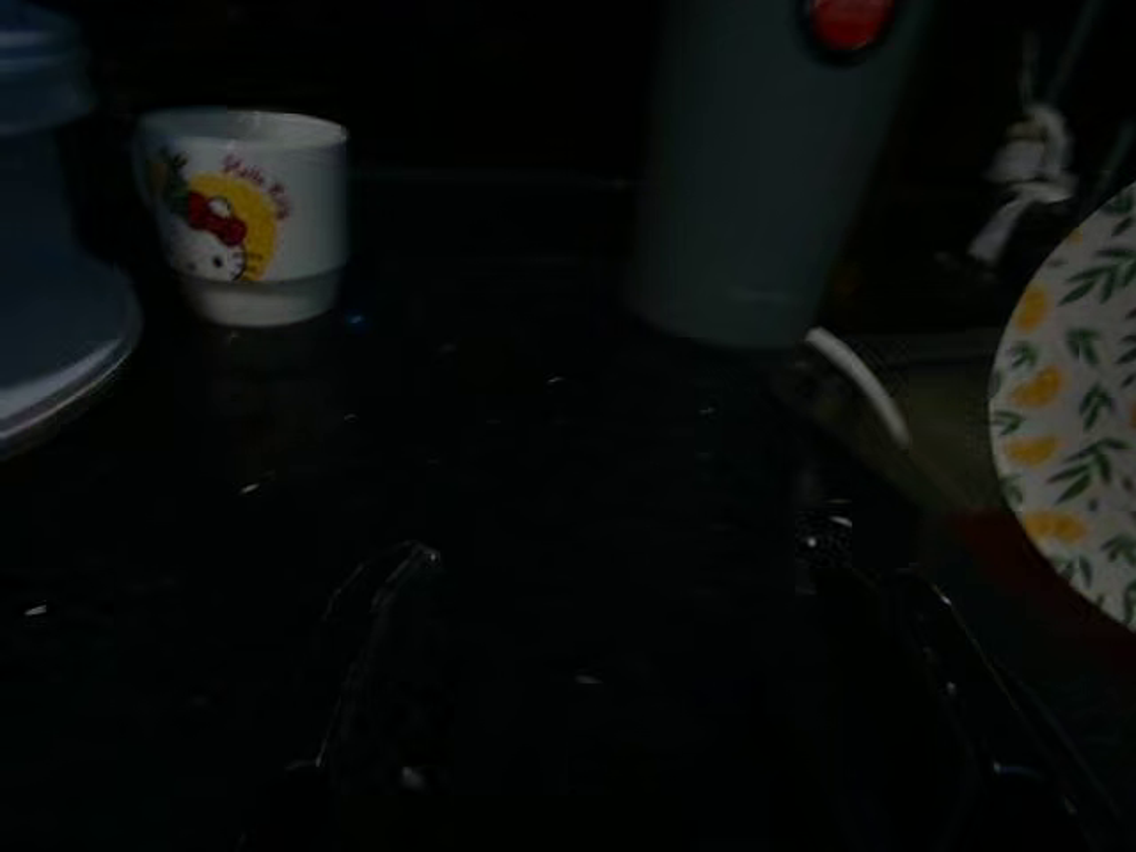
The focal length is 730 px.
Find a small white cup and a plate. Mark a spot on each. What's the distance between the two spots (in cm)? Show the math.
Small white cup: pixel (242, 187), depth: about 29.0 cm
Plate: pixel (1062, 377), depth: about 24.9 cm
Difference in the image plane: about 31.1 cm
Depth difference = 29.0 - 24.9 = 4.1 cm
Total distance = sqrt(difference in the image plane^2 + depth difference^2) = sqrt(31.1^2 + 4.1^2) = 31.4 cm
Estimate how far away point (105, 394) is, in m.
0.263
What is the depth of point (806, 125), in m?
0.320
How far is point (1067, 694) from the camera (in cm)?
19.0
